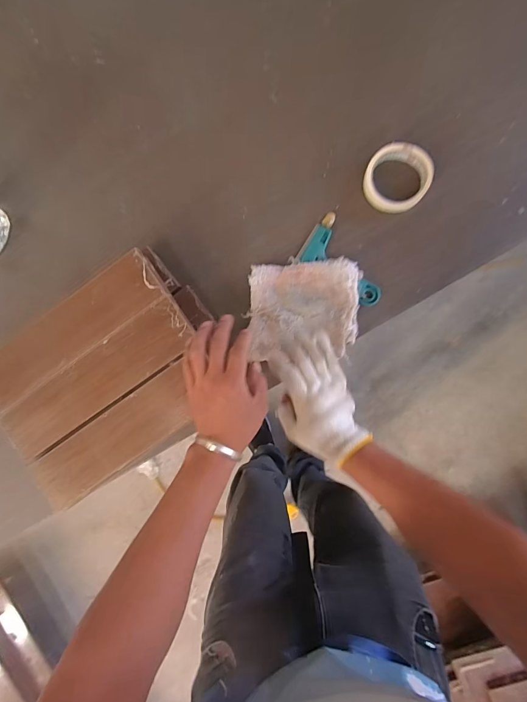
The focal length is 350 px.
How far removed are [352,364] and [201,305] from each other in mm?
759

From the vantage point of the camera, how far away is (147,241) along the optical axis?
57.6cm

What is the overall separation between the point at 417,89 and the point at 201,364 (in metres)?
0.517

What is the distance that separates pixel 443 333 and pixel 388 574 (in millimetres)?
826

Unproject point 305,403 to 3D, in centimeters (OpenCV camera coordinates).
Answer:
(5.5, 6.8, 45.8)

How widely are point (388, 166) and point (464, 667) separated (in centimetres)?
117.2

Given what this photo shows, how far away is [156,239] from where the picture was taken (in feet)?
1.892

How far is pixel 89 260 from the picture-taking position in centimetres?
56.8

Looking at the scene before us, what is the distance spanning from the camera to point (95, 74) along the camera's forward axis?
1.855 ft

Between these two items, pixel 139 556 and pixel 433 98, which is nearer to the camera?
pixel 139 556

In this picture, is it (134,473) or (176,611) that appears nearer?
(176,611)

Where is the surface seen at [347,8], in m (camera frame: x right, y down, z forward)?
(0.125, -0.508, 0.517)

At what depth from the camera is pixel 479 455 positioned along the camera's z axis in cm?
116.6

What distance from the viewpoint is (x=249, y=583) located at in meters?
0.547

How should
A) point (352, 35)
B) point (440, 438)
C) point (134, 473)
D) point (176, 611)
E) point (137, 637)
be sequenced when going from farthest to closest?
point (134, 473) → point (440, 438) → point (352, 35) → point (176, 611) → point (137, 637)

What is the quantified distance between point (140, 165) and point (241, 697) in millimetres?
770

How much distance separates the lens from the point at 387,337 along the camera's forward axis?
117.7 centimetres

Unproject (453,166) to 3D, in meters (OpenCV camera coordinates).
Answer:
(0.288, -0.281, 0.530)

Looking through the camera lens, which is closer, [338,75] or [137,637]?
[137,637]

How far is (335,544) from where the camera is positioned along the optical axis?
2.564 ft

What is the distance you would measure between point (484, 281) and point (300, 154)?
2.897ft

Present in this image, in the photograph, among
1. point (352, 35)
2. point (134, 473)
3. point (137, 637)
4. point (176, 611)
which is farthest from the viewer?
point (134, 473)

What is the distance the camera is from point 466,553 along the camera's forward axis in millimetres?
338
